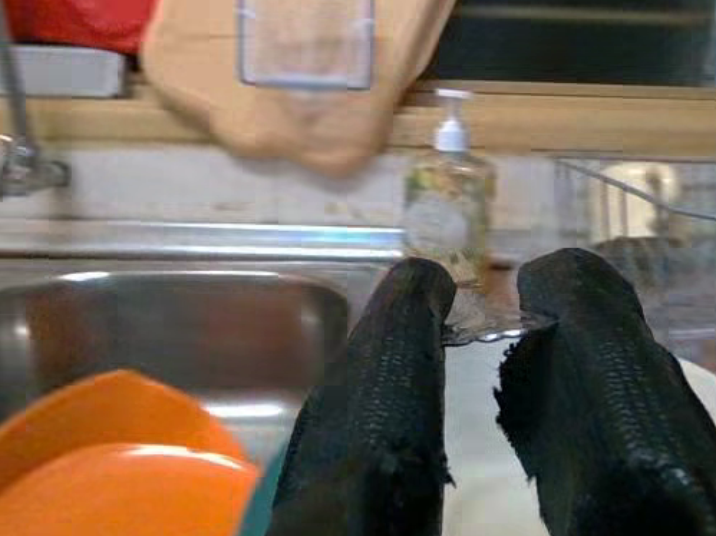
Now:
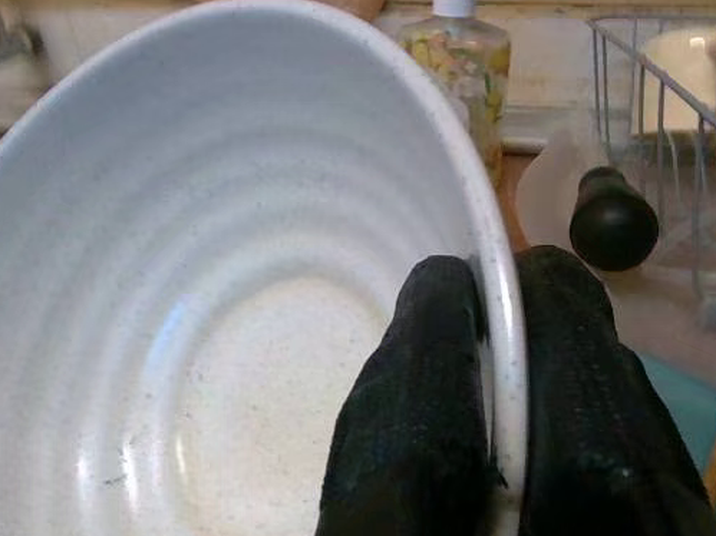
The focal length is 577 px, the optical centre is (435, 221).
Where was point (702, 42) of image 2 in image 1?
[639, 171]
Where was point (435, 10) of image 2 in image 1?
[437, 146]
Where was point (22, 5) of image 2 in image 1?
[58, 146]
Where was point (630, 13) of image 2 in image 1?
[579, 155]
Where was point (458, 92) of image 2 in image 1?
[458, 208]
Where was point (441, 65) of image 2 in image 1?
[444, 187]
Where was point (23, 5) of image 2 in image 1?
[60, 146]
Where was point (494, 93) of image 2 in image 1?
[485, 209]
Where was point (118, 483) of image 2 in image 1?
hidden
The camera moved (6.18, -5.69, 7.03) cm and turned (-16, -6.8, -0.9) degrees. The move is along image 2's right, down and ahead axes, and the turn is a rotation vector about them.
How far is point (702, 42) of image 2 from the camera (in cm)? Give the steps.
Same point in image 1: (639, 171)
Lens distortion: small
Corrected for the turn = (639, 171) rotated by (16, 6.8, 0.9) degrees = (740, -3)
Shift in y = -3 − 42 = -45 px
Pixels from centre = -3 − 221 = -224 px
Depth = (focal length × move down − pixels from centre × move ahead) ÷ shift = (577 × (-5.69) − (-224) × 7.03) ÷ (-45) = (-3283.13 − (-1574.72)) ÷ (-45) = -1708.41 ÷ (-45) = 38.0 cm
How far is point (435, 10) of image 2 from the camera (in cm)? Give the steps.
Same point in image 1: (437, 146)
Lens distortion: small
Corrected for the turn = (437, 146) rotated by (16, 6.8, 0.9) degrees = (512, -30)
Shift in x = 512 − 435 = 77 px
Pixels from centre = 512 − 435 = 77 px
Depth = (focal length × move right − pixels from centre × move ahead) ÷ shift = (577 × 6.18 − 77 × 7.03) ÷ 77 = (3565.86 − 541.31) ÷ 77 = 3024.55 ÷ 77 = 39.3 cm
